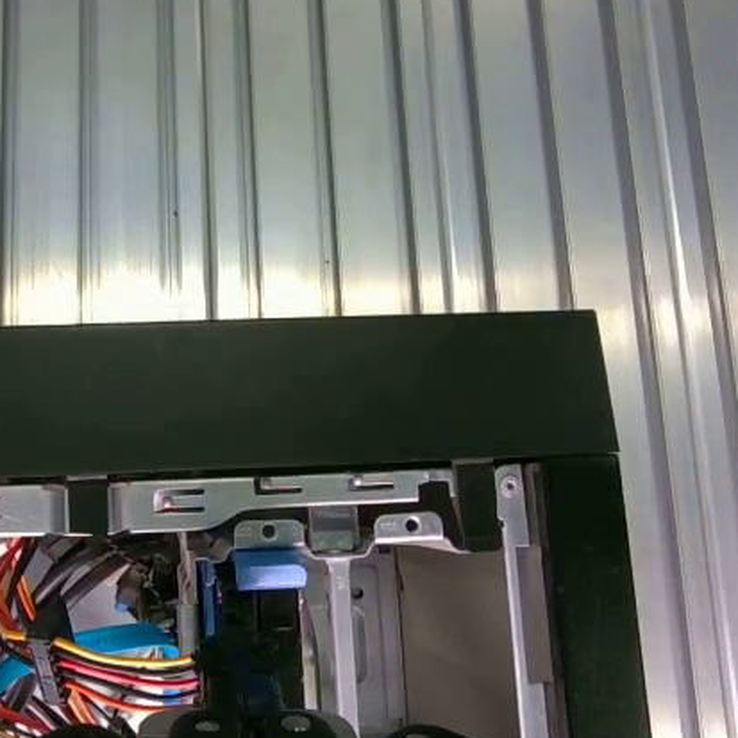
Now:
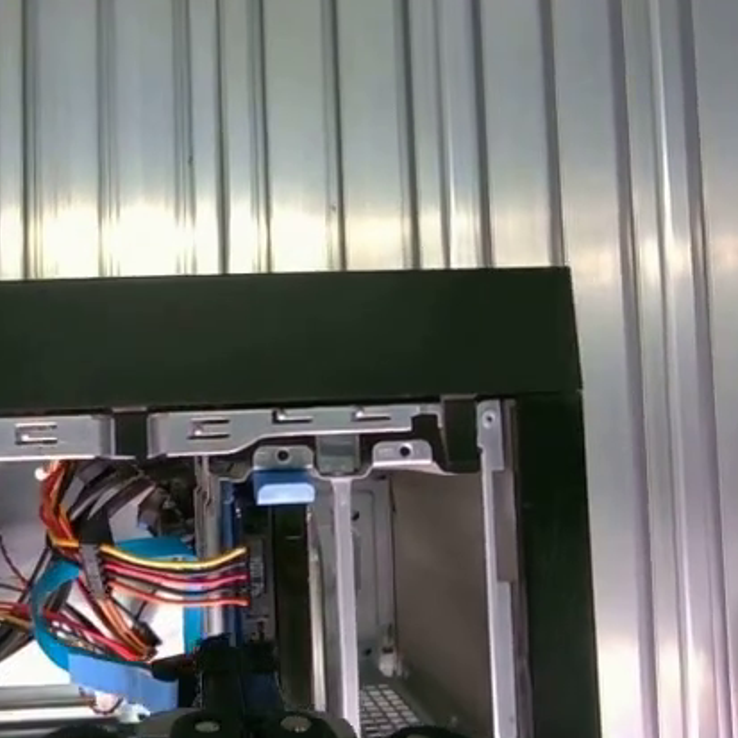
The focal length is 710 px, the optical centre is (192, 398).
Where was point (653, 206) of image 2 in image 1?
[665, 262]
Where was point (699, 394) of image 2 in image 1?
[729, 457]
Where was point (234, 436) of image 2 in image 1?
[210, 509]
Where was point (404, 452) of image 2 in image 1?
[411, 527]
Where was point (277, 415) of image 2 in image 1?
[261, 484]
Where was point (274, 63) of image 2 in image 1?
[263, 116]
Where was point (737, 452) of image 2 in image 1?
out of view
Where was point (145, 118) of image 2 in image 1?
[129, 172]
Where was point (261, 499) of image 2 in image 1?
[244, 583]
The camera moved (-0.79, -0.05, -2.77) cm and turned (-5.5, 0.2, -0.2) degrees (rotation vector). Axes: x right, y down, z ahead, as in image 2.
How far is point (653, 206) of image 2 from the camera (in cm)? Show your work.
Same point in image 1: (665, 262)
Lens distortion: small
Corrected for the turn = (665, 262) rotated by (5.5, -0.2, 0.2) degrees = (673, 192)
Parallax in x = 673 − 653 = 20 px
Pixels from centre = 673 − 192 = 481 px
Depth = (focal length × move right − pixels from centre × move ahead) / parallax = (710 × (-0.79) − 481 × (-2.77)) / 20 = (-560.9 − (-1332.37)) / 20 = 771.47 / 20 = 38.6 cm
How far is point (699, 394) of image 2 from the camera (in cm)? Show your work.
Same point in image 1: (729, 457)
Lens distortion: too large to triangulate
Estimated depth ≈ 37.5 cm
